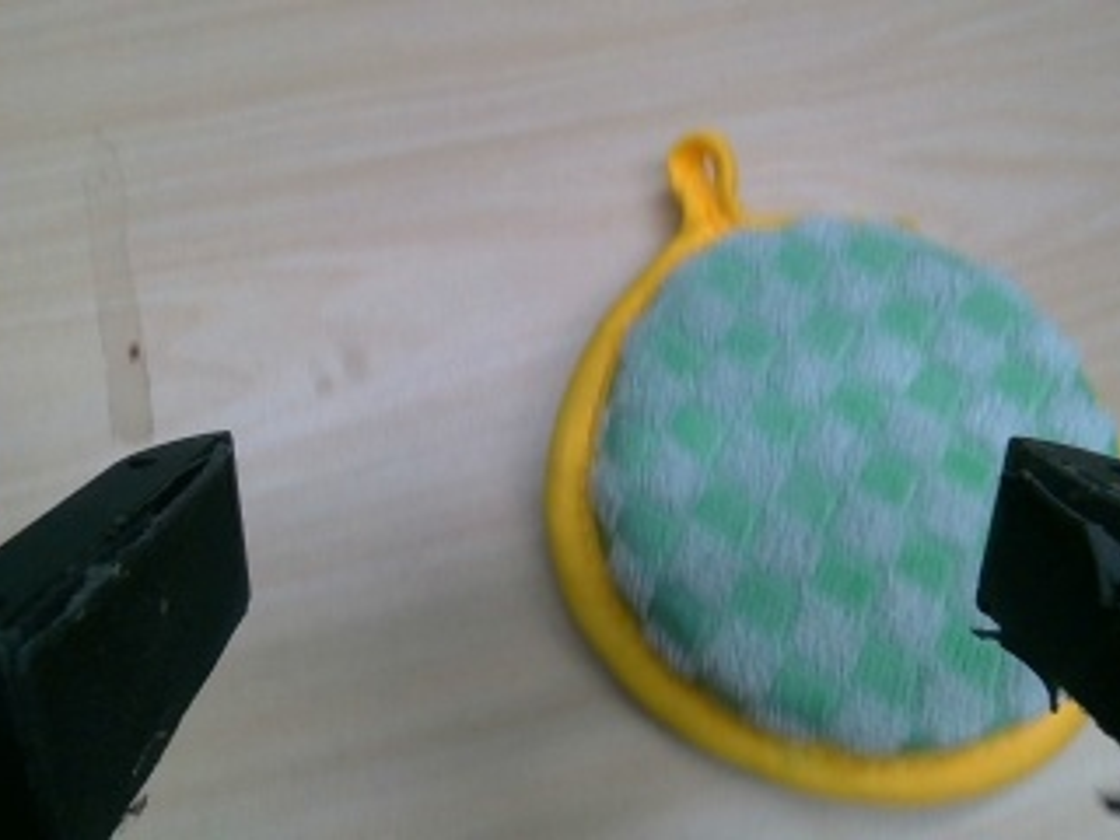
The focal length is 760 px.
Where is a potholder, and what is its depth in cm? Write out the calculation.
Location: (817, 372)
Opposite edges: (734, 762), (955, 255)
Size in pixels = sqrt((955 - 734)^2 + (762 - 255)^2) = 553 px
Actual size: about 11.4 cm
Distance = focal length * actual size / size in pixels = 760 * 11.4 / 553 = 15.7 cm
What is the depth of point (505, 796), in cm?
15.2
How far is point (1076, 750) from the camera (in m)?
0.16
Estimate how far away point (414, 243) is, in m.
0.20
